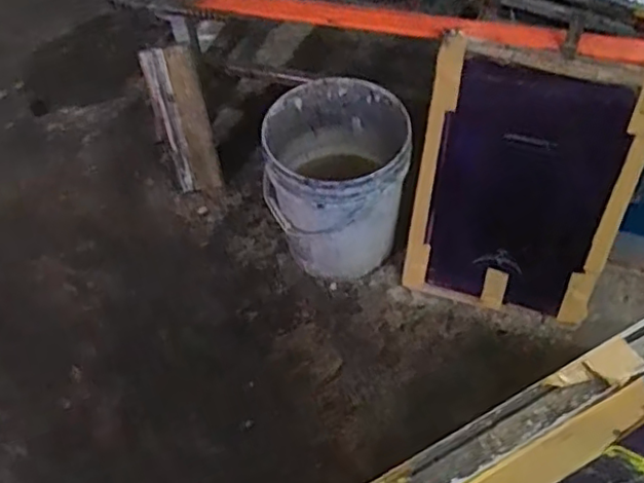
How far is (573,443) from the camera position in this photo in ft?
1.887

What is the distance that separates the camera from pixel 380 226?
143.5cm

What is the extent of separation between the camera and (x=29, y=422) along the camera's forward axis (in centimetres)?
141.8

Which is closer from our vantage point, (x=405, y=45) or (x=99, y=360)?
(x=99, y=360)

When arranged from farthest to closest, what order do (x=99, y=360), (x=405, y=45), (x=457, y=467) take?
1. (x=405, y=45)
2. (x=99, y=360)
3. (x=457, y=467)

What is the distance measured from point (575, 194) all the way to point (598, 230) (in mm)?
87

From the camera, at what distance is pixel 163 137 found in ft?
5.826

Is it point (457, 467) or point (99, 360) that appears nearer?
point (457, 467)

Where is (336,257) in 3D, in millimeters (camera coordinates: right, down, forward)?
(32, 36, 1474)

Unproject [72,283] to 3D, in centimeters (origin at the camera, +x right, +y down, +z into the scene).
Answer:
(-62.5, 10.4, 165.5)

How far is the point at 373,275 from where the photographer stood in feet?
5.118

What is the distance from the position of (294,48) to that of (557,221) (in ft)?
3.987

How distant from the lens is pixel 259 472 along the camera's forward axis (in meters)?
1.355

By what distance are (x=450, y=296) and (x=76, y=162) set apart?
3.745 ft

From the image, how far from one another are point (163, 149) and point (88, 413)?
0.733 metres

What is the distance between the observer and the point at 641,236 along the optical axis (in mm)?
1422

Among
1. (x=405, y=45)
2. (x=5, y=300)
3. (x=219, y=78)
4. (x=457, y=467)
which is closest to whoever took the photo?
(x=457, y=467)

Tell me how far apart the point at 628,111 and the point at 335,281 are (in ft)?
2.370

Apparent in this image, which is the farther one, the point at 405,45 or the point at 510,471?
the point at 405,45

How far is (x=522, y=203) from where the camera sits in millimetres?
1327

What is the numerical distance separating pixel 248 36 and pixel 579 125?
3.985ft

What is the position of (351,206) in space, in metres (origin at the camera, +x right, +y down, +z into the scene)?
(0.059, -0.070, 1.299)

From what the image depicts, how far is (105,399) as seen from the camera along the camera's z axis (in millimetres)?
1457
